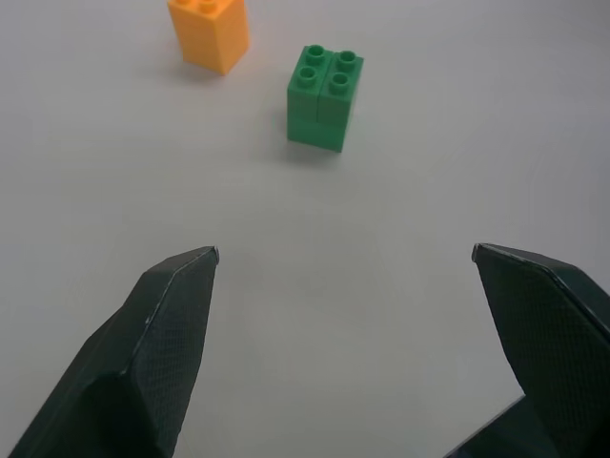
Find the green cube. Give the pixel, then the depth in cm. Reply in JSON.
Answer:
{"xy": [323, 97], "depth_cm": 17.3}

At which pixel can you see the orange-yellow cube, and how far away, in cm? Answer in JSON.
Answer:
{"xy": [209, 34], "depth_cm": 20.4}

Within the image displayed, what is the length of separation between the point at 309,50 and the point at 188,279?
0.457 feet

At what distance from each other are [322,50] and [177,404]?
163 mm

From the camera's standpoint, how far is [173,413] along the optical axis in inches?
2.67

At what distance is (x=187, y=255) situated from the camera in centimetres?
9.2

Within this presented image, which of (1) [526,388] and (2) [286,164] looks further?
(2) [286,164]

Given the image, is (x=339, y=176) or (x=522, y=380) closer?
(x=522, y=380)

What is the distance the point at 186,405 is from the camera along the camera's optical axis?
75mm

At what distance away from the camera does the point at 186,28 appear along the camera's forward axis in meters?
0.21

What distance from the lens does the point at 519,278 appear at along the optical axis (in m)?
0.08

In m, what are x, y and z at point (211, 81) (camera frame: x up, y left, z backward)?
(0.090, 0.057, -0.226)

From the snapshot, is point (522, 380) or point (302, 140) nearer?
point (522, 380)

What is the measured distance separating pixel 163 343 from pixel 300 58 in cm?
15.6

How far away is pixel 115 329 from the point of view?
0.199 feet

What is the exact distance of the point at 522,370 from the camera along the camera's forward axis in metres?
0.08

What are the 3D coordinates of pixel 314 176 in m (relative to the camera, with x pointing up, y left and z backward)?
(0.028, -0.005, -0.196)

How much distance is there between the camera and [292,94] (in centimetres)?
17.6

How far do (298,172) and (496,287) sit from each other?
12.7 cm
